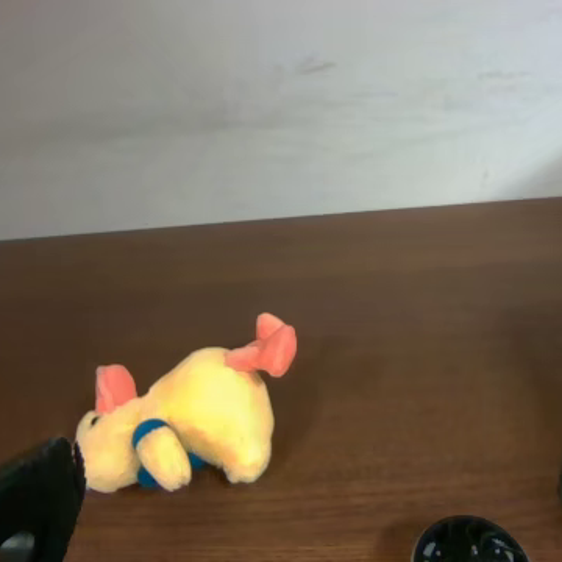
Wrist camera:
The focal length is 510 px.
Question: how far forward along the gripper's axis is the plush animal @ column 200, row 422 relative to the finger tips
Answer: The along-axis distance from the fingertips to the plush animal @ column 200, row 422 works out to 5.9 inches.

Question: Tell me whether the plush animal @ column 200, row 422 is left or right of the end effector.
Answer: To line up with the plush animal @ column 200, row 422, the gripper must shift left.

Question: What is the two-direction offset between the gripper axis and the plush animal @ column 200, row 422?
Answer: Aligning the claw with the plush animal @ column 200, row 422 in the gripper frame takes 2.7 inches left and 4.8 inches down.

